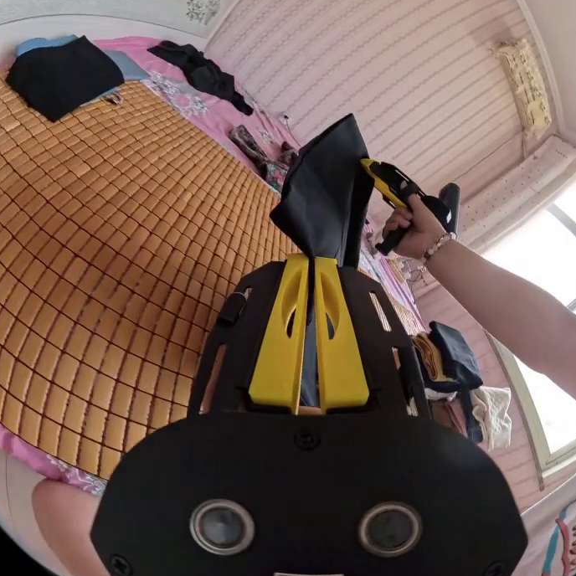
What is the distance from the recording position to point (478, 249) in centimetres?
201.6

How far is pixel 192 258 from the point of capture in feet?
1.707

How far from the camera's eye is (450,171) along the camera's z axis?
2.135 meters

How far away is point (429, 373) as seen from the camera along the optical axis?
961 mm

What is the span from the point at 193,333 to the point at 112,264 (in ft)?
0.648

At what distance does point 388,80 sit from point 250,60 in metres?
1.326

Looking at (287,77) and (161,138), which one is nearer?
(161,138)

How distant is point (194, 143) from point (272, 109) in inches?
63.39

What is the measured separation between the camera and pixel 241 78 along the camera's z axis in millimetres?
1597

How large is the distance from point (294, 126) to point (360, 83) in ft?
2.578

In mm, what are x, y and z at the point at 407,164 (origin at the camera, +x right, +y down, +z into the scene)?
(1321, -1360, 2158)

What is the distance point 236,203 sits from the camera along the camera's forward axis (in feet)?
2.460

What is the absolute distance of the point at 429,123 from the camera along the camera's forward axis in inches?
69.46

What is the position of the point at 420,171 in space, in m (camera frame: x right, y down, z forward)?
(1.517, -1.318, 2.194)

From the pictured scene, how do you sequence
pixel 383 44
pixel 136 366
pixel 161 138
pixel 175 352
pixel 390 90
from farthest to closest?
1. pixel 390 90
2. pixel 383 44
3. pixel 161 138
4. pixel 175 352
5. pixel 136 366

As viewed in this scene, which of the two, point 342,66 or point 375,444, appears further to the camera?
point 342,66

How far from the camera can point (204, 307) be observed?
1.577ft

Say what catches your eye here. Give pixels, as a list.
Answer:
- woven mat (79, 237)
